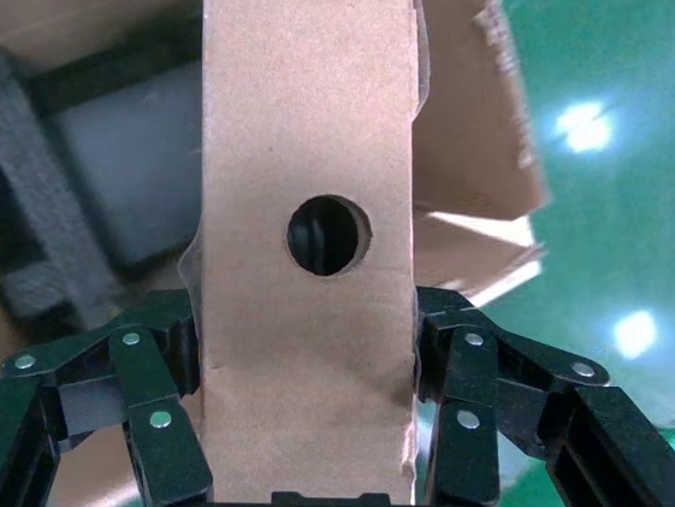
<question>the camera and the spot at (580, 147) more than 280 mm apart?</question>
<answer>Yep</answer>
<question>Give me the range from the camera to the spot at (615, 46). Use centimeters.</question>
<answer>62.9 cm, roughly.</answer>
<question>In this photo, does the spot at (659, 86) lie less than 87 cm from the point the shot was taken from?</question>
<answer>Yep</answer>
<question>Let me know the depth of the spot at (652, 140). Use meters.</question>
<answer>0.671 m or so.</answer>
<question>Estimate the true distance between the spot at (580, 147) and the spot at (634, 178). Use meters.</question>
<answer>Roughly 0.091 m.</answer>
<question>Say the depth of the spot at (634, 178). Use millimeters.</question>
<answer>Looks like 673 mm.</answer>
